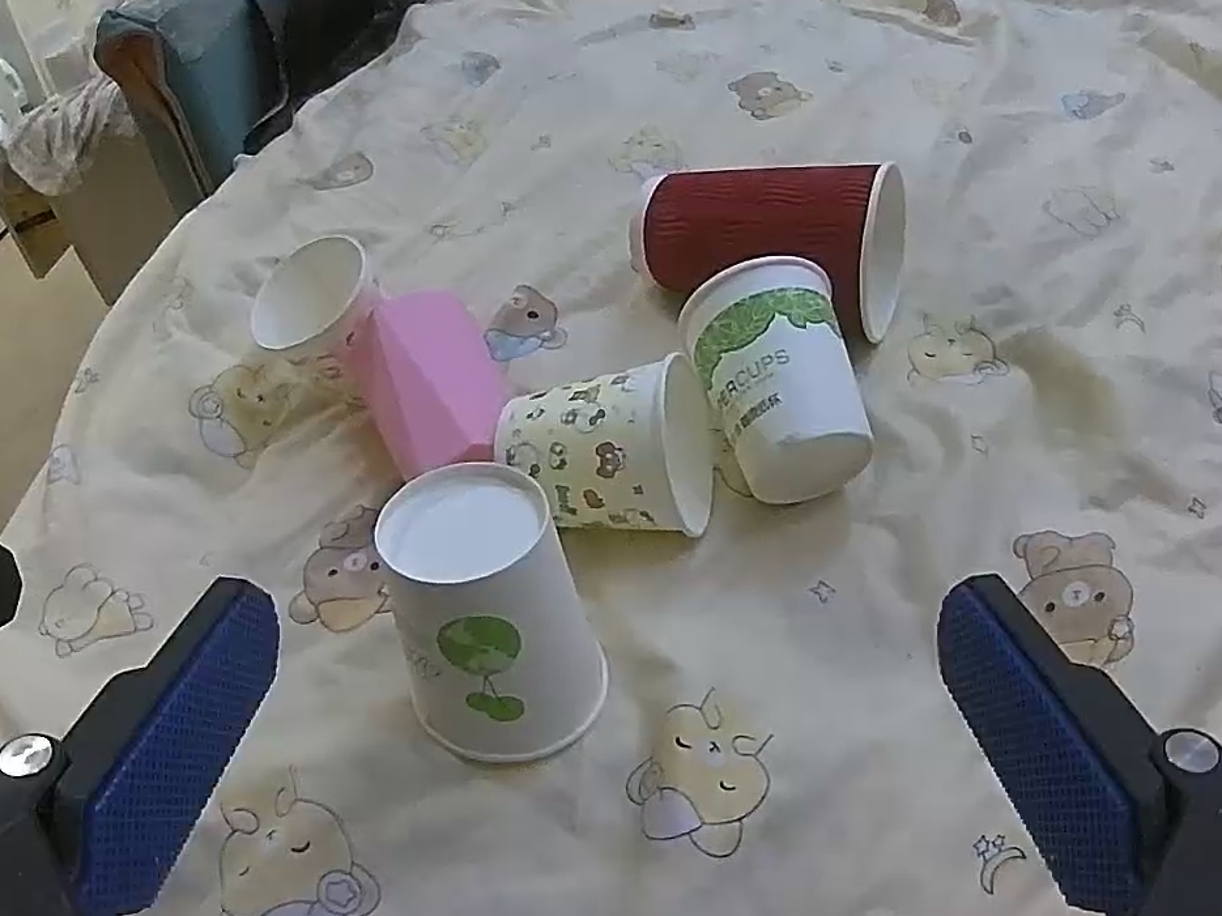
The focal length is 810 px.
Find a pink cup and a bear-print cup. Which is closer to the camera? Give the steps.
Pink cup: pixel (425, 374), depth: about 33.5 cm
Bear-print cup: pixel (621, 451), depth: about 28.0 cm
Compare the depths: 28.0 < 33.5
Closer to the camera: bear-print cup
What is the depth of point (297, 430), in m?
0.40
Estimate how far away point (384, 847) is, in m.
0.22
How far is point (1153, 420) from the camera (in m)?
0.29
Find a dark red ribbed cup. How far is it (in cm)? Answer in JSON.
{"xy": [831, 214], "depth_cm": 34.4}
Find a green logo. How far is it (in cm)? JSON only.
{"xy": [744, 320], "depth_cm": 31.7}
